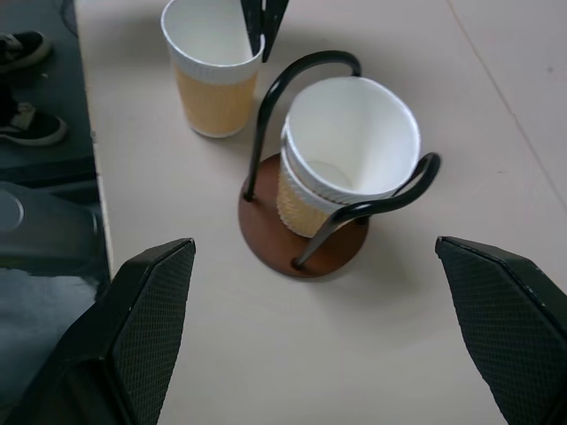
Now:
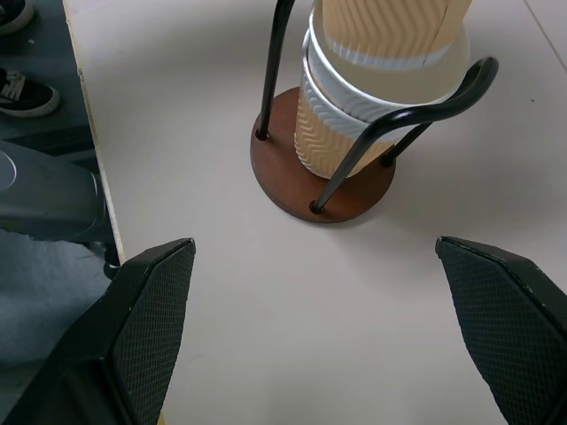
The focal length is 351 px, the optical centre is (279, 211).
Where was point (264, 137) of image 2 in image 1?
[250, 199]
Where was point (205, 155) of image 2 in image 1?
[198, 212]
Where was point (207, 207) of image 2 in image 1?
[197, 261]
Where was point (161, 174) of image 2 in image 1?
[157, 229]
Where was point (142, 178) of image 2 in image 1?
[139, 232]
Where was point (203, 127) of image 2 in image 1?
[197, 187]
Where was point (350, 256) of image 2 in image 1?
[326, 310]
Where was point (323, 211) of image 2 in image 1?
[303, 267]
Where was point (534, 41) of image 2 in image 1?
[500, 114]
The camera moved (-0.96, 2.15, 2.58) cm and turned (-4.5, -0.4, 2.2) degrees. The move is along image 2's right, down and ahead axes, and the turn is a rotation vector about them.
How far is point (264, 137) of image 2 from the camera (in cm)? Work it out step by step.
In image 1: (250, 199)
Lens distortion: small
Without the rotation = (250, 199) rotated by (4.5, 0.4, -2.2) degrees = (251, 172)
Parallax in y = 172 - 137 = 35 px
Pixels from centre = 172 - 211 = -39 px
Depth = (focal length * move down - pixels from centre * move ahead) / parallax = (351 * 2.15 - (-39) * 2.58) / 35 = (754.65 - (-100.62)) / 35 = 855.27 / 35 = 24.4 cm
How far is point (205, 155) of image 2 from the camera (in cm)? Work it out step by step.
In image 1: (198, 212)
Lens distortion: small
Without the rotation = (198, 212) rotated by (4.5, 0.4, -2.2) degrees = (200, 187)
Parallax in y = 187 - 155 = 32 px
Pixels from centre = 187 - 211 = -24 px
Depth = (focal length * move down - pixels from centre * move ahead) / parallax = (351 * 2.15 - (-24) * 2.58) / 32 = (754.65 - (-61.92)) / 32 = 816.57 / 32 = 25.5 cm
